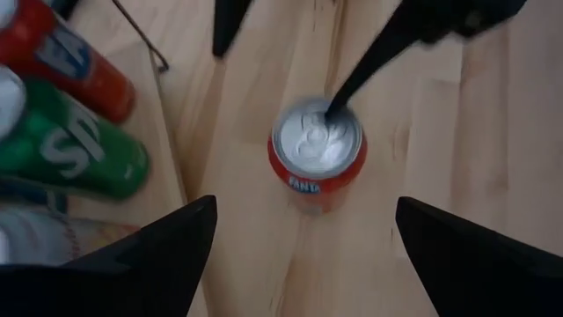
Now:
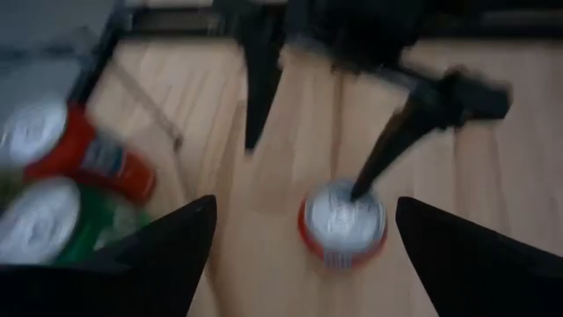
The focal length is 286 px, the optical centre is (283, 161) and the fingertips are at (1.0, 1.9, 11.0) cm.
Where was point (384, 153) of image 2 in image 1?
[367, 58]
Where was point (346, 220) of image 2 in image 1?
[319, 142]
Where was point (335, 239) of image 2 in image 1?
[305, 164]
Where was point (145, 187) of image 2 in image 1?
[120, 103]
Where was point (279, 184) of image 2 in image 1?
[267, 114]
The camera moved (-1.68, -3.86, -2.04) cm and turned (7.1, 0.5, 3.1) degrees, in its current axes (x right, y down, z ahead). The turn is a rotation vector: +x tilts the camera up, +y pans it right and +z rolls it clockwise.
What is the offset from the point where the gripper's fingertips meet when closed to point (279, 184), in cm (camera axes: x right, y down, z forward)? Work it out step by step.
Same point in image 1: (267, 114)
Lens distortion: small
Corrected for the turn = (267, 114) rotated by (-7.1, -0.5, -3.1) degrees = (263, 151)
Shift in y = 151 - 184 = -33 px
Pixels from centre = 151 - 161 = -10 px
Depth = (focal length · move down - pixels from centre · move ahead) / shift = (286 · (-3.86) - (-10) · (-2.04)) / (-33) = (-1103.96 - 20.4) / (-33) = -1124.36 / (-33) = 34.1 cm
Right of the camera = (x - centre x) · depth / focal length = (279 - 283) · 34.1 / 286 = -0.5 cm
Down from the camera = (y - centre y) · depth / focal length = (184 - 161) · 34.1 / 286 = 2.7 cm
From the fingertips = (right, down, depth) - fingertips = (-0.5, 2.7, 34.1) - (1.0, 1.9, 11.0) = (-1.5, 0.8, 23.1) cm
Between the fingers? no
